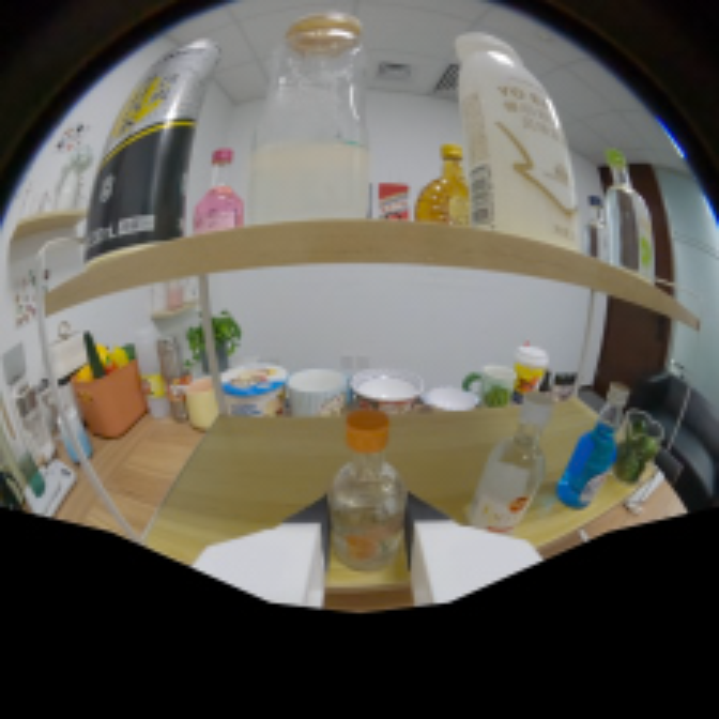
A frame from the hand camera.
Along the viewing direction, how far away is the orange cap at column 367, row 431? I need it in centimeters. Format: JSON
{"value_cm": 10.7}
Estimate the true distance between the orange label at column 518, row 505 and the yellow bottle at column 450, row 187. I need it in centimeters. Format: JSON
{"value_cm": 21.8}
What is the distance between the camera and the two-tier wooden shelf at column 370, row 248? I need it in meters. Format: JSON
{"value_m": 0.063}
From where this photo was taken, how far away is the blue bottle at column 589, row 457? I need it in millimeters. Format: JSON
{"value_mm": 137}
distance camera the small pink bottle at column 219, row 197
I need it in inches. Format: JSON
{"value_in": 6.5}
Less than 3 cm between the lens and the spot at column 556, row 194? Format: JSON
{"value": false}
